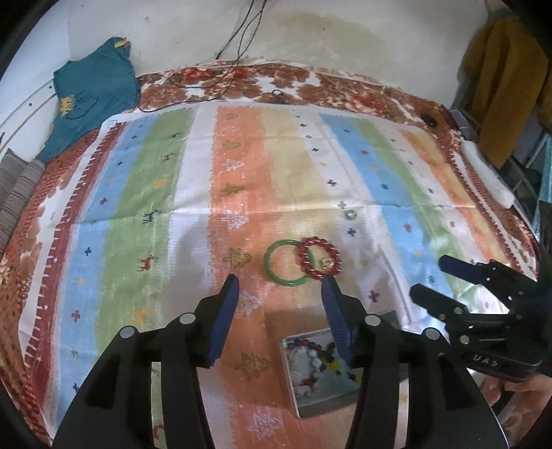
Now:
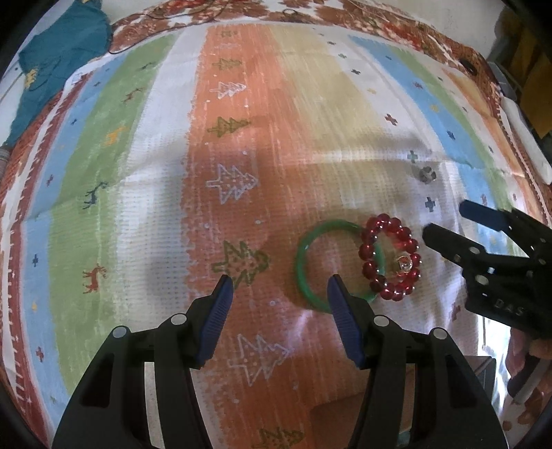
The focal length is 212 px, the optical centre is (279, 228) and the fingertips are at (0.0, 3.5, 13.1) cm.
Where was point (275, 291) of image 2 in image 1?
[254, 271]
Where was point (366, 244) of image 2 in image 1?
[305, 252]
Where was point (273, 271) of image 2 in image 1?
[253, 262]
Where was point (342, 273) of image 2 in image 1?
[290, 266]
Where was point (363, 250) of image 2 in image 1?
[303, 255]
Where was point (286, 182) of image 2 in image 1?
[262, 221]
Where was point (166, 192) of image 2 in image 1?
[198, 221]
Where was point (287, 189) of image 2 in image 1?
[262, 224]
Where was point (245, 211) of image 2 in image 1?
[241, 233]
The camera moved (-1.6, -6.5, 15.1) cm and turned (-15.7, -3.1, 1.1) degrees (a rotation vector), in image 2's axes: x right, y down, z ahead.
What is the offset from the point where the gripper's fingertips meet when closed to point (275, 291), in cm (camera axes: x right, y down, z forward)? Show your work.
In image 1: (254, 271)
Lens distortion: small
With the camera's turn undone = (254, 271) rotated by (15.7, 3.1, -1.1) degrees = (266, 213)
Shift in y = 213 - 291 = -78 px
Pixels from centre = 213 - 228 = -15 px
Depth = (focal length · move down - pixels from centre · move ahead) / shift = (212 · (-6.5) - (-15) · 15.1) / (-78) = (-1378 - (-226.5)) / (-78) = -1151.5 / (-78) = 14.8 cm
Right of the camera = (x - centre x) · depth / focal length = (275 - 279) · 14.8 / 212 = -0.3 cm
Down from the camera = (y - centre y) · depth / focal length = (291 - 228) · 14.8 / 212 = 4.4 cm
Offset = (right, down, depth) - fingertips = (-0.3, 4.4, 14.8) - (0.0, 3.5, 13.1) = (-0.3, 0.9, 1.7) cm
Between the fingers? maybe
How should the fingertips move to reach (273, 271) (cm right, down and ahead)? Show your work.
In image 1: (253, 262)
Lens distortion: small
With the camera's turn undone = (253, 262) rotated by (15.7, 3.1, -1.1) degrees = (265, 204)
Shift in y = 204 - 271 = -67 px
Pixels from centre = 204 - 228 = -24 px
Depth = (focal length · move down - pixels from centre · move ahead) / shift = (212 · (-6.5) - (-24) · 15.1) / (-67) = (-1378 - (-362.4)) / (-67) = -1015.6 / (-67) = 15.2 cm
Right of the camera = (x - centre x) · depth / focal length = (273 - 279) · 15.2 / 212 = -0.4 cm
Down from the camera = (y - centre y) · depth / focal length = (271 - 228) · 15.2 / 212 = 3.1 cm
Offset = (right, down, depth) - fingertips = (-0.4, 3.1, 15.2) - (0.0, 3.5, 13.1) = (-0.4, -0.4, 2.1) cm
Between the fingers? no
